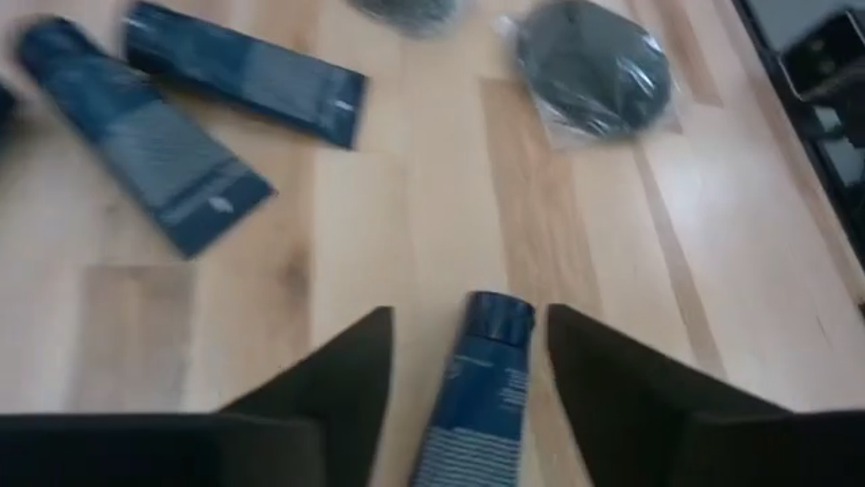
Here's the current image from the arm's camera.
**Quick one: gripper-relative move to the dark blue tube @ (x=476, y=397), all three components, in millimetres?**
6 to the right, then 57 down, then 44 forward

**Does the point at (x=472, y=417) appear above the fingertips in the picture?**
no

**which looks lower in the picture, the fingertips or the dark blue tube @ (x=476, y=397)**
the dark blue tube @ (x=476, y=397)

